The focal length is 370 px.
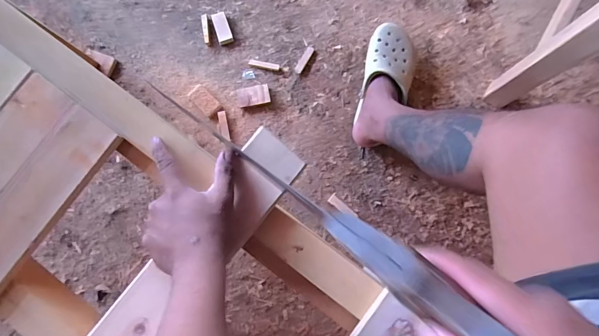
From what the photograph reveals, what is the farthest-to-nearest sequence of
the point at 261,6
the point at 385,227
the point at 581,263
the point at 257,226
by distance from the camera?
the point at 261,6 → the point at 385,227 → the point at 257,226 → the point at 581,263

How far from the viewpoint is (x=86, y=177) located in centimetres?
47.0

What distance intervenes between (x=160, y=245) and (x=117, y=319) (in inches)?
4.63

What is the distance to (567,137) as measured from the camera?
36.7 centimetres

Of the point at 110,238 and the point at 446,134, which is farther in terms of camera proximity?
the point at 110,238

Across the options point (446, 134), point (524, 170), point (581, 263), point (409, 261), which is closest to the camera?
point (409, 261)

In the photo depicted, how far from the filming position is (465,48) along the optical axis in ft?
2.98

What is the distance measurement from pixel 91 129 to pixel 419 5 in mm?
816

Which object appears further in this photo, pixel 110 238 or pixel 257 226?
pixel 110 238

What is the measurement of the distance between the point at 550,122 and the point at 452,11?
2.150ft

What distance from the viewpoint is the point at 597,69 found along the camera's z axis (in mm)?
907

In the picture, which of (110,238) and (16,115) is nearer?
(16,115)

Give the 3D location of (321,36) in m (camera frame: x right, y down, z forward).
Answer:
(0.056, -0.327, 0.928)

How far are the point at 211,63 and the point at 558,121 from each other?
755mm

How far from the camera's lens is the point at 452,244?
2.810 feet

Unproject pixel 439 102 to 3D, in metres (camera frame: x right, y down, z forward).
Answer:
(0.333, -0.156, 0.893)

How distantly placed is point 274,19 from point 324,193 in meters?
0.46

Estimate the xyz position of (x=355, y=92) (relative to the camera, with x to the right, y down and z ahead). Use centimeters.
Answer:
(13.5, -18.2, 89.7)

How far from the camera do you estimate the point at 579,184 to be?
35.3 centimetres

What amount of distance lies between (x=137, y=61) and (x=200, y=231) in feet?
2.33

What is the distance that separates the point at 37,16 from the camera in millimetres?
959

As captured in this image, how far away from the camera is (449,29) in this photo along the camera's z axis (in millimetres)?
922

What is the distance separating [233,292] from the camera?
2.762 feet
